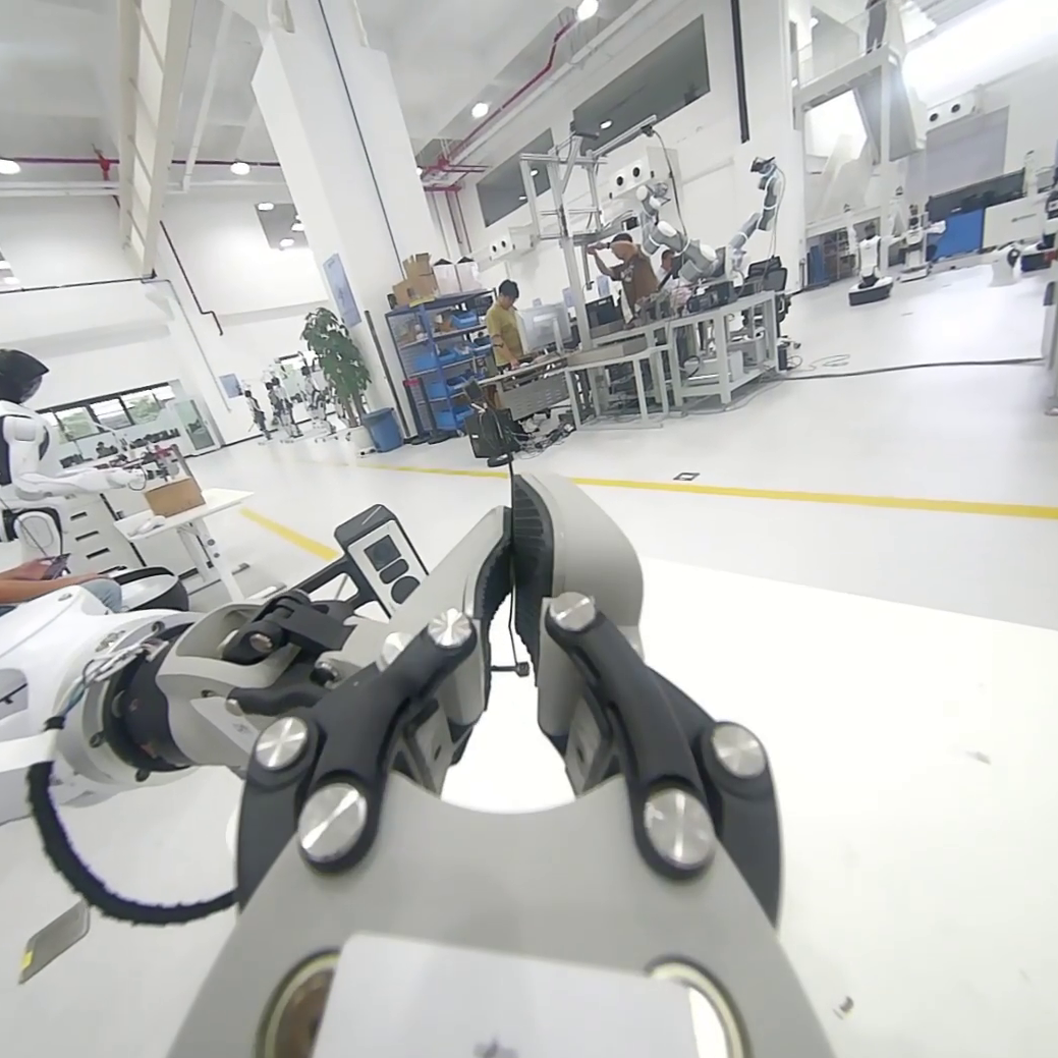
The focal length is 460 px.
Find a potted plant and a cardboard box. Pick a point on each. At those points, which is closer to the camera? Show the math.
Potted plant: pixel (328, 337), depth ≈ 544.2 cm
Cardboard box: pixel (182, 494), depth ≈ 256.8 cm
Compare the depths: 256.8 < 544.2
Closer: cardboard box
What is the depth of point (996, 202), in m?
4.570
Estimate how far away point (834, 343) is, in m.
4.518
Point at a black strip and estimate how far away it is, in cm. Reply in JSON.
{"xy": [743, 135], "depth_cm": 532.7}
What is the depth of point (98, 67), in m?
4.808
